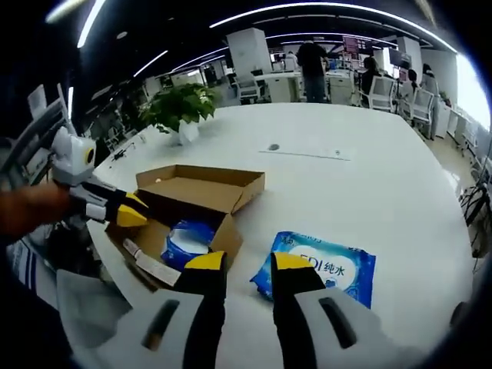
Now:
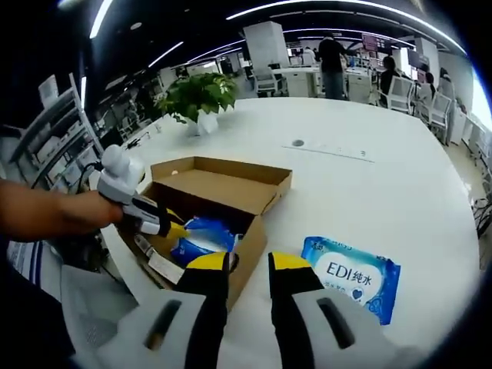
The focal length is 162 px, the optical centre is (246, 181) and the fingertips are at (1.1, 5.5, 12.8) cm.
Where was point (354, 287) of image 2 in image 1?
[326, 277]
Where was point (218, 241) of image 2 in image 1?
[202, 240]
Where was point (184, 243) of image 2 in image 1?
[170, 245]
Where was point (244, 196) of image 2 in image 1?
[218, 198]
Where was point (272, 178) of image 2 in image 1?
[246, 181]
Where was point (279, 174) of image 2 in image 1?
[252, 176]
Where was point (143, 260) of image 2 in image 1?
[132, 262]
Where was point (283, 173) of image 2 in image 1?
[254, 175]
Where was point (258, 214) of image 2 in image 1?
[229, 212]
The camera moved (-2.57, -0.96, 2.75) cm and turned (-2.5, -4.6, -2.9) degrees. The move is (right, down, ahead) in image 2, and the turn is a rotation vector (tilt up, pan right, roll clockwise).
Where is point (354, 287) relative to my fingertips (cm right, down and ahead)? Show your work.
In image 1: (326, 277)
Lens distortion: too large to triangulate
Depth ≈ 14.6 cm
Right of the camera ≈ 14.4 cm
Down from the camera ≈ 14.1 cm
From the fingertips = (right, down, depth) − fingertips = (14.4, 14.1, 14.6) − (1.1, 5.5, 12.8) = (13.3, 8.6, 1.8) cm
If I closed now, would that point be between the fingertips? no
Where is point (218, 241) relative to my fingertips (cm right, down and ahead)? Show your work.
In image 1: (202, 240)
Lens distortion: too large to triangulate
Depth ≈ 24.9 cm
Right of the camera ≈ -4.5 cm
Down from the camera ≈ 9.7 cm
From the fingertips = (right, down, depth) − fingertips = (-4.5, 9.7, 24.9) − (1.1, 5.5, 12.8) = (-5.6, 4.2, 12.1) cm
If I closed now, would that point be between the fingertips? no
